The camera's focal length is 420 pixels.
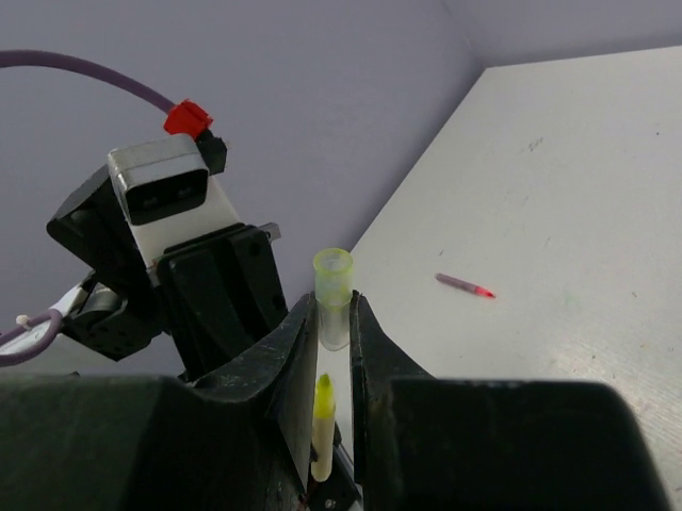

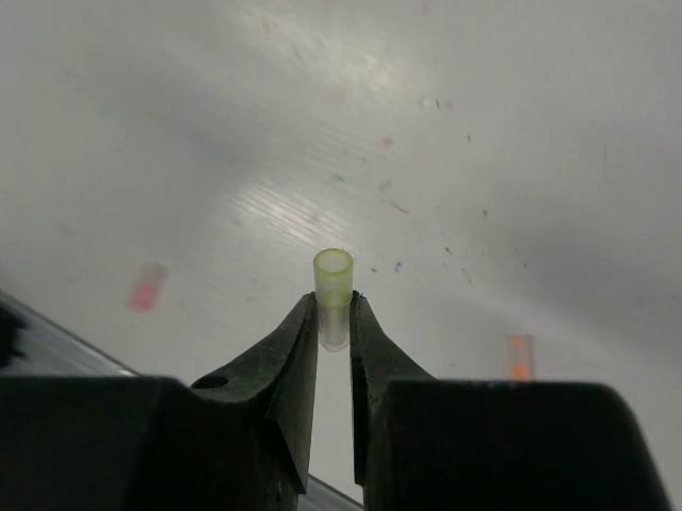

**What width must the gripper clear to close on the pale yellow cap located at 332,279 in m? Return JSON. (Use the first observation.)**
{"result_m": 0.011}

